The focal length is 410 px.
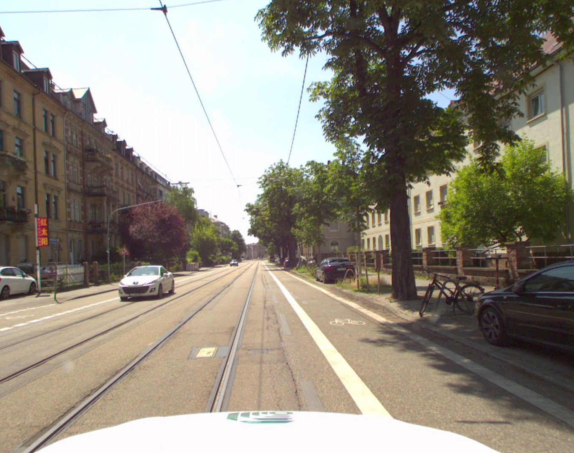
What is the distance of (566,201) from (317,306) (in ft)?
48.0

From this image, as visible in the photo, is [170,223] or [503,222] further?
[170,223]

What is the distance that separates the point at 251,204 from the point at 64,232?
2534cm

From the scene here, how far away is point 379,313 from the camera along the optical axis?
1028cm

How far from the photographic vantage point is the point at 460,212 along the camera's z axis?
2174 cm

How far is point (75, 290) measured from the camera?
822 inches

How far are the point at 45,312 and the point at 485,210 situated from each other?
736 inches

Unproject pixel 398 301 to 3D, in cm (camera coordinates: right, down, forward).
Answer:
(305, 208, 1152)

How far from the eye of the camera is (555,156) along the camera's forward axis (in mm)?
21121

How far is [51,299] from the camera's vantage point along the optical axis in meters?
17.0

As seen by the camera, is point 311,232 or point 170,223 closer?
point 311,232

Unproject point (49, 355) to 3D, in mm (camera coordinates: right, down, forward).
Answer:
(-3885, 2080, 6208)

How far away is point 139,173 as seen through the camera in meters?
59.9

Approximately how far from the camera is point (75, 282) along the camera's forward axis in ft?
79.7

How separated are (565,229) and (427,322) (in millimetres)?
15634

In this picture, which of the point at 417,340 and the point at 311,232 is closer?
the point at 417,340

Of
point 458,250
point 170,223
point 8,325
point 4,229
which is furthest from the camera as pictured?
point 170,223

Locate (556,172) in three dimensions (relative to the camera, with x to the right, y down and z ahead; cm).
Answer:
(1276, -245, 2099)

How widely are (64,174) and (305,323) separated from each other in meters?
34.8

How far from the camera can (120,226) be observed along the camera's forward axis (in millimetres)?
44891

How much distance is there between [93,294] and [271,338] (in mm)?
14967

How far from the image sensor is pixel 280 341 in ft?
23.0

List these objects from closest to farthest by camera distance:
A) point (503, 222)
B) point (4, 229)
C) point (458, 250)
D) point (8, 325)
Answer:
point (8, 325), point (458, 250), point (503, 222), point (4, 229)
